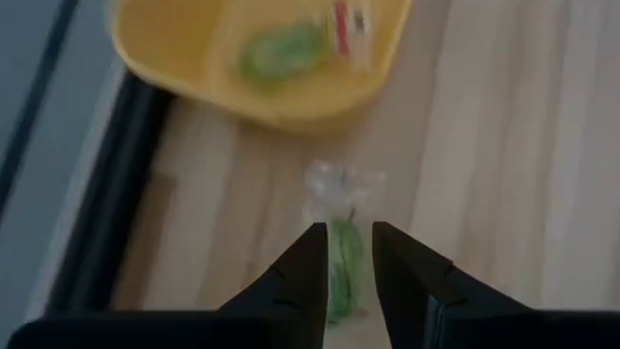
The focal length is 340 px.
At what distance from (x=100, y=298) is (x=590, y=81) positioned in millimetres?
255

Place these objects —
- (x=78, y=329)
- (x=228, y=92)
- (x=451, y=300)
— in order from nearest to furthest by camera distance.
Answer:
(x=78, y=329), (x=451, y=300), (x=228, y=92)

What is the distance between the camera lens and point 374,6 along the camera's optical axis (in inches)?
6.91

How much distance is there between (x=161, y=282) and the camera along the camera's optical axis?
167mm

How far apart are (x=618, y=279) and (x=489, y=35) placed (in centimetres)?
12.5

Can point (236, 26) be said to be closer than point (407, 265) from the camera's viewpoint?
No

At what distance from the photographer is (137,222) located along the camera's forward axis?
0.174 meters

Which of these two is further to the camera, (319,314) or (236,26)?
(236,26)

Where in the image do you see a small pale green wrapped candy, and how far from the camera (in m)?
(341,242), 0.153 m

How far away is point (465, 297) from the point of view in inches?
2.36

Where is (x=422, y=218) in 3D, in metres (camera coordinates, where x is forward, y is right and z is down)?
(0.156, 0.052, 0.020)

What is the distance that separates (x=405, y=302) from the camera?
0.244ft

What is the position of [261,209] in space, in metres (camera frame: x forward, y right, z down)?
(0.167, -0.024, 0.017)

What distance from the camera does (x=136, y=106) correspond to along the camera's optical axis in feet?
0.548

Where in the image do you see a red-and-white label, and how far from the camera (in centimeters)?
(350,31), 17.3 centimeters

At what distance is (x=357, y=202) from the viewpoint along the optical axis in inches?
6.34

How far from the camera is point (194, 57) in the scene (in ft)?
0.536

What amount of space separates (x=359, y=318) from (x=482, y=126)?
10.7 centimetres

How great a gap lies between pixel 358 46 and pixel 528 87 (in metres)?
0.084
